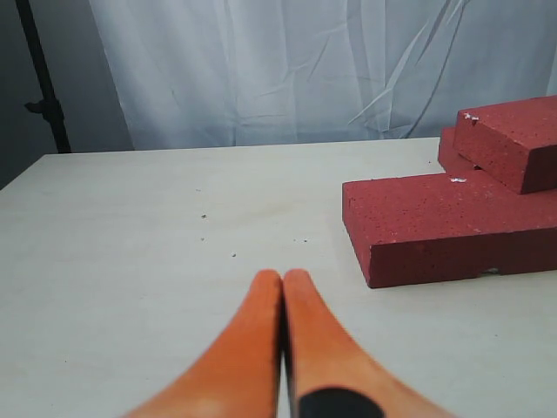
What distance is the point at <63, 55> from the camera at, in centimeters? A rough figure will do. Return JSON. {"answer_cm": 69}
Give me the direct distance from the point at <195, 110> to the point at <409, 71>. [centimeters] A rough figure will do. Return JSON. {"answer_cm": 35}
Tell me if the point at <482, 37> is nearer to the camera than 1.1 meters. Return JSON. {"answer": true}
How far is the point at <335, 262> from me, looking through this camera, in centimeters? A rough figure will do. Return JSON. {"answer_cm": 43}
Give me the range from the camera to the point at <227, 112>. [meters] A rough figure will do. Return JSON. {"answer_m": 0.72}
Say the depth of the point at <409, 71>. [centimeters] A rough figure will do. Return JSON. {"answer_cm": 68}
